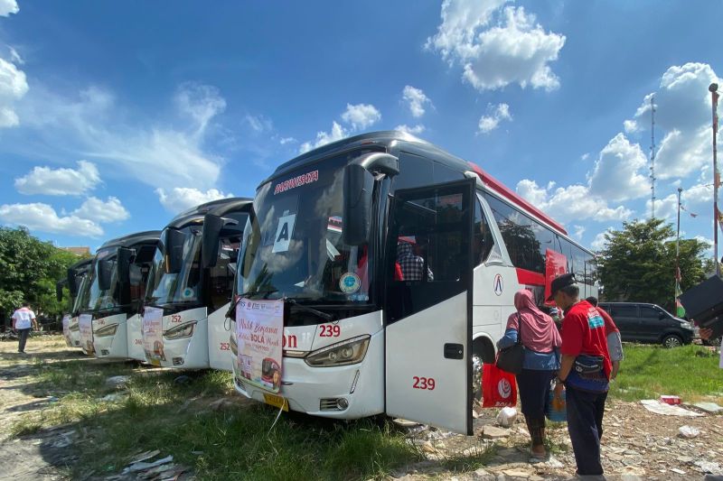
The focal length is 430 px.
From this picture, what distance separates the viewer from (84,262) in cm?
1434

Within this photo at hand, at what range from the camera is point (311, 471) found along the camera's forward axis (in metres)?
3.74

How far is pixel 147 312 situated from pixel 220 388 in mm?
2086

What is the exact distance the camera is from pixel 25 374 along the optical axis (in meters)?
10.3

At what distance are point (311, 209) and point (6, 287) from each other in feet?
96.6

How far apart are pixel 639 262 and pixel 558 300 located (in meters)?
30.2

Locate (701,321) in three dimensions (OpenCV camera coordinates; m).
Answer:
(2.79, 0.67, 3.49)

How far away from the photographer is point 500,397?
4668 millimetres

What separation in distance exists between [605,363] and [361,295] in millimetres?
2183

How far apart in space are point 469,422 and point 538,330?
3.89ft

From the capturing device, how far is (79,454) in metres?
4.82

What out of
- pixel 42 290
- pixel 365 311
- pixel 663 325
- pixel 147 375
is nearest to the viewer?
pixel 365 311

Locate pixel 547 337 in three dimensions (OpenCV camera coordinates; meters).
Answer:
(1.84, 0.97, 4.22)

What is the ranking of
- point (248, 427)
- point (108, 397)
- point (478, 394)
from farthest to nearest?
point (108, 397)
point (478, 394)
point (248, 427)

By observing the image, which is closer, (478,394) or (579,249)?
(478,394)

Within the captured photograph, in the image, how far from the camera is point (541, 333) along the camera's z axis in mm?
4207

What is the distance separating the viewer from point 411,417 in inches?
158

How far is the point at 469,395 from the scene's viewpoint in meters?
3.73

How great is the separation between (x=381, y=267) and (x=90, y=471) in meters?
3.60

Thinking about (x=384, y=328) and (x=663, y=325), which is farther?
(x=663, y=325)

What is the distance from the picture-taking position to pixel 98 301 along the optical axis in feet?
35.5

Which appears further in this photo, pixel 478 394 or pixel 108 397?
pixel 108 397

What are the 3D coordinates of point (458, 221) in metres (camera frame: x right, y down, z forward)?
(0.92, -0.18, 4.05)
